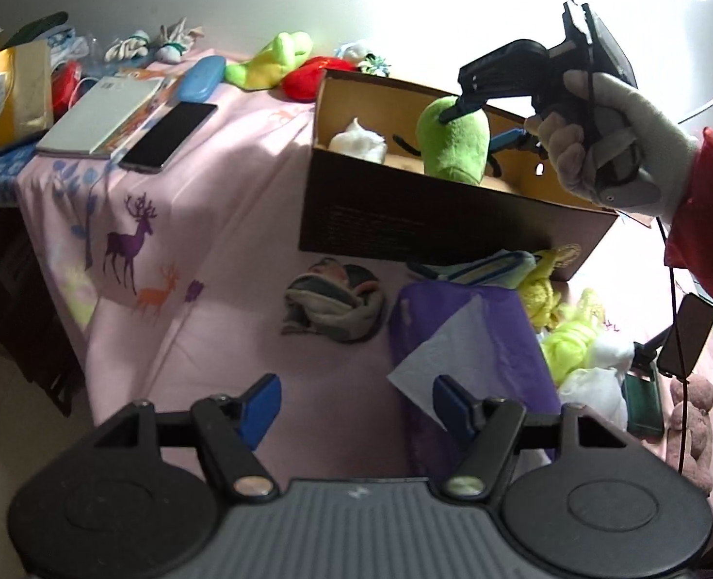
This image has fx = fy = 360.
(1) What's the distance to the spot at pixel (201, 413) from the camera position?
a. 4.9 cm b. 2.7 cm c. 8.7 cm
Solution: c
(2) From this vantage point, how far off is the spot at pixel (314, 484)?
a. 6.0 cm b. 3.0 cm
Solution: a
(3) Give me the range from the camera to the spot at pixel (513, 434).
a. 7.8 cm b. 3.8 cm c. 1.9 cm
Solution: a
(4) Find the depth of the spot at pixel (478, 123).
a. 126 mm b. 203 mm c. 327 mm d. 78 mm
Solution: c
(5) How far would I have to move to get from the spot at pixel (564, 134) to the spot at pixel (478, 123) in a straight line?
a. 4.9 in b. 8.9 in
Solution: a
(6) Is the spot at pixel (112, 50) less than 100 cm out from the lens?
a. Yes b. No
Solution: a
